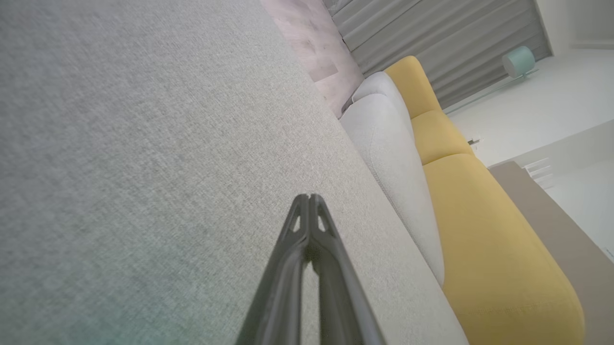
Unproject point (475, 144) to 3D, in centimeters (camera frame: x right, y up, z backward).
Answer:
(152.1, 34.9, -207.6)

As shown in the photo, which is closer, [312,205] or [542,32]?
[312,205]

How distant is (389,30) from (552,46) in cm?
190.4

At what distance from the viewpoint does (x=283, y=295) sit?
61 mm

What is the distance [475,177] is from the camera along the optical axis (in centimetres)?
123.8

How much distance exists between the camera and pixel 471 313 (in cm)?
72.2

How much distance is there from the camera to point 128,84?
0.411ft

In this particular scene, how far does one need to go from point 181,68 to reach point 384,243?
287 millimetres

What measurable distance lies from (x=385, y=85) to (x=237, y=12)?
1.869 m

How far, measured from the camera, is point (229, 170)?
15.5 centimetres

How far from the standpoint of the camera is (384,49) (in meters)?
3.154

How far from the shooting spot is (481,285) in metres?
0.747

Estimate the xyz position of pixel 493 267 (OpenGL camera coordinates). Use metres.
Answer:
(0.637, -0.288, -0.778)

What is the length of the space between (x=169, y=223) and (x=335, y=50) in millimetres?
2756

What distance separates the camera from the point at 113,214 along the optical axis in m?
0.101

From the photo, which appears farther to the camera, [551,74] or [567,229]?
[551,74]

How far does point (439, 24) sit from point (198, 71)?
373.5cm

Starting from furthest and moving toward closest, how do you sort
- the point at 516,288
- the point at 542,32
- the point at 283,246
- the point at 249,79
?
the point at 542,32 > the point at 516,288 > the point at 249,79 > the point at 283,246

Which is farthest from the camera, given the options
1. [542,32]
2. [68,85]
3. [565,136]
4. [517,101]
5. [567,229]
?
[542,32]

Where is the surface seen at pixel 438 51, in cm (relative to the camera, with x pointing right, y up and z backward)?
(172.6, 173.1, -300.1)

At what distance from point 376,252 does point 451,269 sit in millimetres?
776

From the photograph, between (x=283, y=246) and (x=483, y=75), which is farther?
(x=483, y=75)

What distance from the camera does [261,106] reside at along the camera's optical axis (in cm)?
21.2
